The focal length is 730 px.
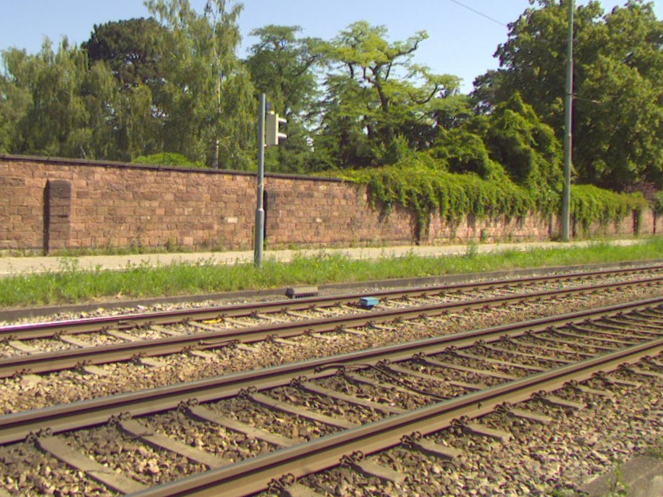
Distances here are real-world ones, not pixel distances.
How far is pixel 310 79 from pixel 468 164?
50.1 m

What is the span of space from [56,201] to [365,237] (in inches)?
453

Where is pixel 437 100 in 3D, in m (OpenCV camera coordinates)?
(7.06, -9.79, 52.52)

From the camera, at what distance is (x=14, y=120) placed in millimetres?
59477

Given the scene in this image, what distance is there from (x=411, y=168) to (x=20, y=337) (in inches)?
798

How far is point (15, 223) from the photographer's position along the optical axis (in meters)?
14.3

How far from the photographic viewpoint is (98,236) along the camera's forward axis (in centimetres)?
1601

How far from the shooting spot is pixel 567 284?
57.4ft

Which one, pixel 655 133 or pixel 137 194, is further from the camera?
pixel 655 133

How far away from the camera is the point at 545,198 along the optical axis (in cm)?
3513

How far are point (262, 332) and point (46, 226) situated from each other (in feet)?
27.8

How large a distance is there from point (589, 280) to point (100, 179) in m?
11.6

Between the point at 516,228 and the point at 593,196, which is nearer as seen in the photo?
the point at 516,228

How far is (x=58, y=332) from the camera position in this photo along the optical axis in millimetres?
7876

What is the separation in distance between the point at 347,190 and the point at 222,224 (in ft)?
18.0

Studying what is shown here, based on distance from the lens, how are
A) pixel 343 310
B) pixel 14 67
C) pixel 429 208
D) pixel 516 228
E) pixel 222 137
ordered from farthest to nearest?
pixel 14 67 > pixel 222 137 > pixel 516 228 > pixel 429 208 > pixel 343 310

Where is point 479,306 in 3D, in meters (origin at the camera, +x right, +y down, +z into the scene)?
(2.27, 0.88, 12.38)

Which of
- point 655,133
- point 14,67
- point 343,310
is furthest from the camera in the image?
point 14,67

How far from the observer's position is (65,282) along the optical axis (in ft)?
30.7

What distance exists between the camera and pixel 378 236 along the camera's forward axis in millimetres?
24770

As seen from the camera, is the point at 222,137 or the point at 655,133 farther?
the point at 655,133

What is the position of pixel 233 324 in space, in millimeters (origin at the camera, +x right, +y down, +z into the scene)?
(-1264, 957, 9412)

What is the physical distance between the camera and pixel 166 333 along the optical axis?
27.9 feet
